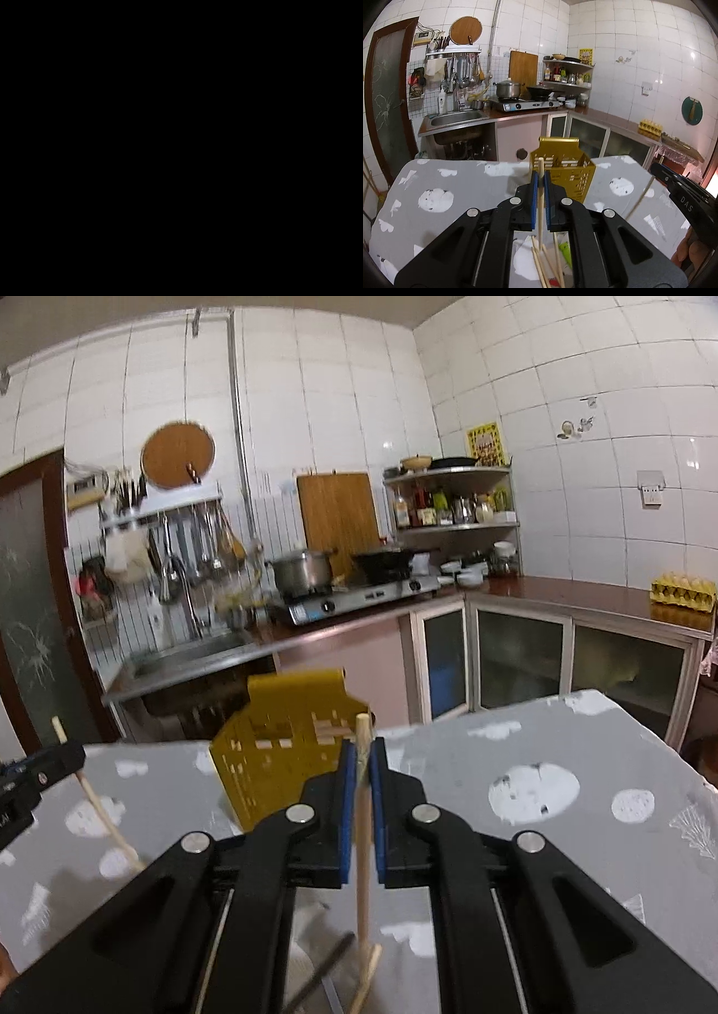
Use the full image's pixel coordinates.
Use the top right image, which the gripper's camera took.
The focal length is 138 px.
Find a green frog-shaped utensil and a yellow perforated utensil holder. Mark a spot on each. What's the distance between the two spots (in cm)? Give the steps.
Green frog-shaped utensil: pixel (566, 253), depth ≈ 20.4 cm
Yellow perforated utensil holder: pixel (567, 175), depth ≈ 29.4 cm
Gap across the image ≈ 15.0 cm
Depth gap = 29.4 - 20.4 = 9.0 cm
Distance = sqrt(gap across the image^2 + depth gap^2) = sqrt(15.0^2 + 9.0^2) = 17.5 cm
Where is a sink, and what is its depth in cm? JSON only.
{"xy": [456, 117], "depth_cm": 98.7}
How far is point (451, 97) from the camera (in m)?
1.151
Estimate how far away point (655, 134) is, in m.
1.082
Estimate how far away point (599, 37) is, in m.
1.455
